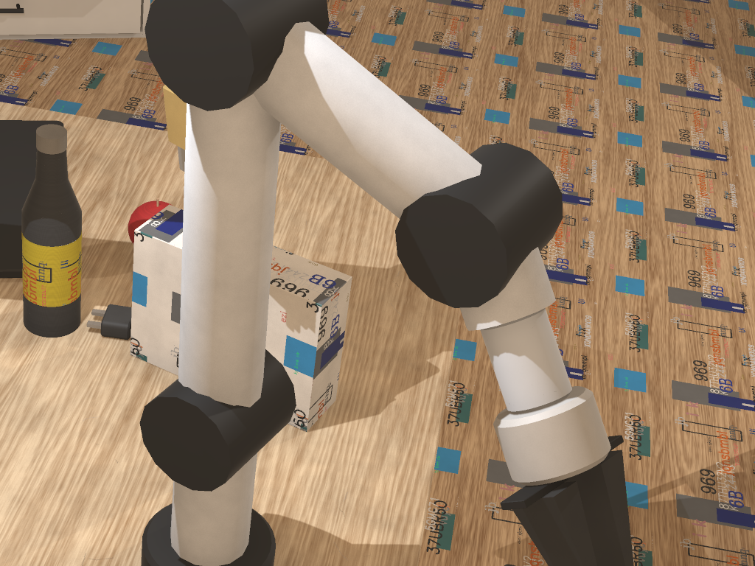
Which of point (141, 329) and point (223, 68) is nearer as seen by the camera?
point (223, 68)

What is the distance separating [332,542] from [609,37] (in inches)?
107.28

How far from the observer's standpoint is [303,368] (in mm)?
1457

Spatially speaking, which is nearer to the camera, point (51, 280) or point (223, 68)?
point (223, 68)

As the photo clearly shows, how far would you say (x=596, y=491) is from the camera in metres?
1.109

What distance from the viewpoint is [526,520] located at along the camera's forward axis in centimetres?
108.5

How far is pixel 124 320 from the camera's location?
5.175ft

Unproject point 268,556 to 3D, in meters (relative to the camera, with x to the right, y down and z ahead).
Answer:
(-0.095, 0.238, 1.299)

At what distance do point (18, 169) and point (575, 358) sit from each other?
47.57 inches

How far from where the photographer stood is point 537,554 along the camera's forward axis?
225.9cm

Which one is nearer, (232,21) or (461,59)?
(232,21)

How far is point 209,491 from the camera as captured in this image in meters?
1.203

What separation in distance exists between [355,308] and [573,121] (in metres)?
1.877

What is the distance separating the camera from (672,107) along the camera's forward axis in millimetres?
3576

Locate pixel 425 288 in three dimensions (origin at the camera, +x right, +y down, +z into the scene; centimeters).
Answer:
(3.5, 0.4, 107.4)

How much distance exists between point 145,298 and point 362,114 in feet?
1.813

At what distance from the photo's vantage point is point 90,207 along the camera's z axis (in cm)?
179.0
